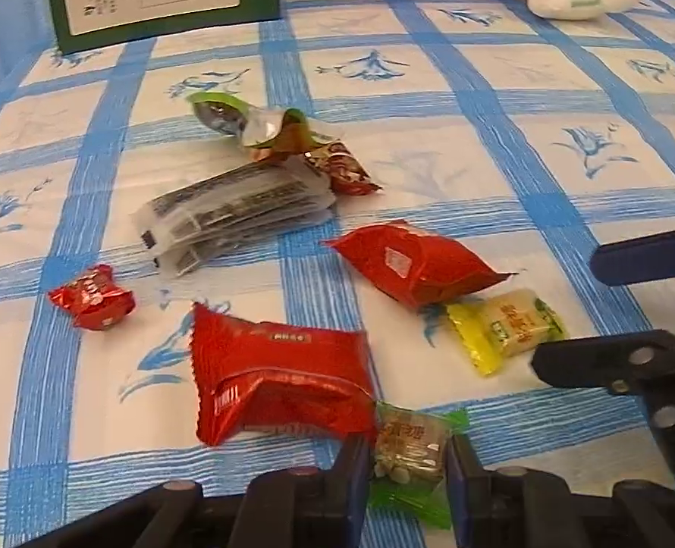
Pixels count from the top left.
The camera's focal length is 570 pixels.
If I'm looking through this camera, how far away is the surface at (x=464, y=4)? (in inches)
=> around 19.3 inches
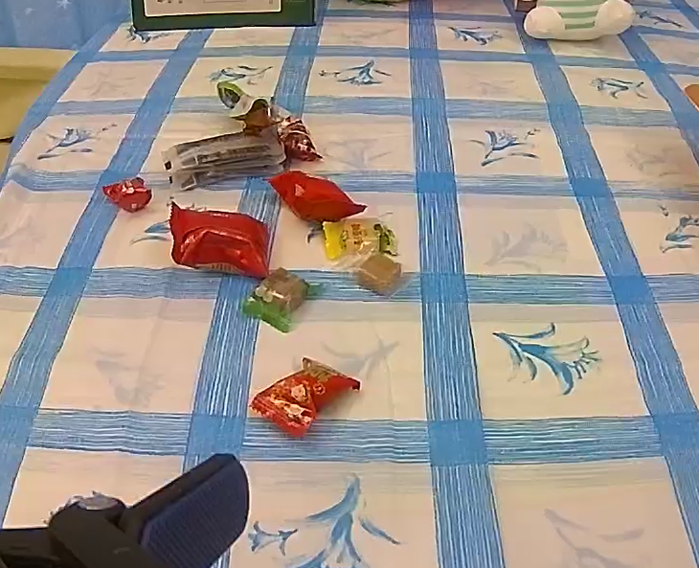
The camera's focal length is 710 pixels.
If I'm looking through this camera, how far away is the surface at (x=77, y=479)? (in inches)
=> around 12.8 inches
